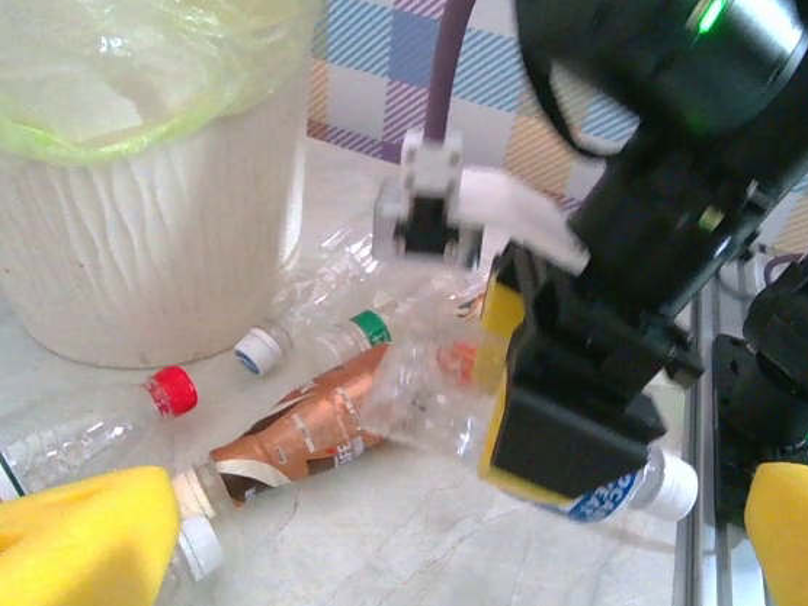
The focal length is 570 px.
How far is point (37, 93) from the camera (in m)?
0.26
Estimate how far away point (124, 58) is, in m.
0.27
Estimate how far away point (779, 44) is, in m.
0.15
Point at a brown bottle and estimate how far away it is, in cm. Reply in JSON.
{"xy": [311, 435], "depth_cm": 34.1}
